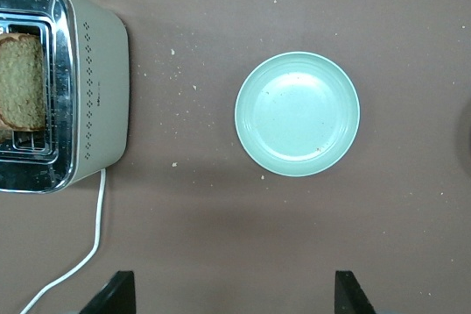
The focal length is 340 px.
From the camera, how far is the mint-green plate seen at (x=296, y=105)?
=> 558 mm
From the camera, how far is the toaster seen at (x=84, y=39)?
=> 398 mm
Before I do anything, I need to know how wide the mint-green plate seen at (x=296, y=105) is.
=> 200 mm
